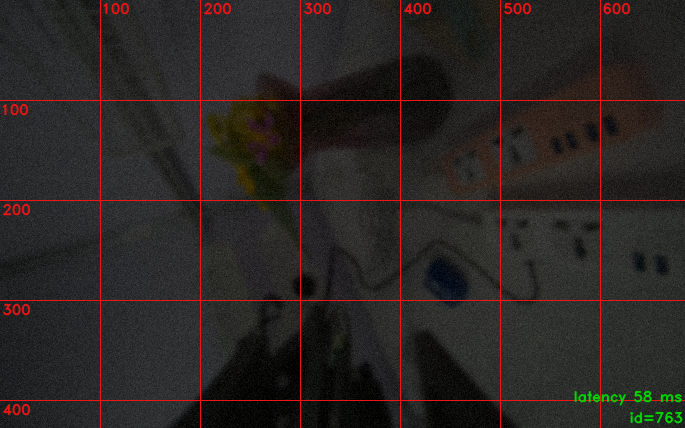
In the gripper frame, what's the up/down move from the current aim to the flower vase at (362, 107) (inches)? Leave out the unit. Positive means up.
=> +2.5
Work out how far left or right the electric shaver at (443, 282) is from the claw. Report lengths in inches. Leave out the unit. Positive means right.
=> +6.2
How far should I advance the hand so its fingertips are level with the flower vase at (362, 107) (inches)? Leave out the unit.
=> 8.9
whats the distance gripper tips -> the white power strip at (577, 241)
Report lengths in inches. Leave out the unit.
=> 9.1
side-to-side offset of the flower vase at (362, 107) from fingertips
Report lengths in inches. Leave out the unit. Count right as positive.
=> +1.0
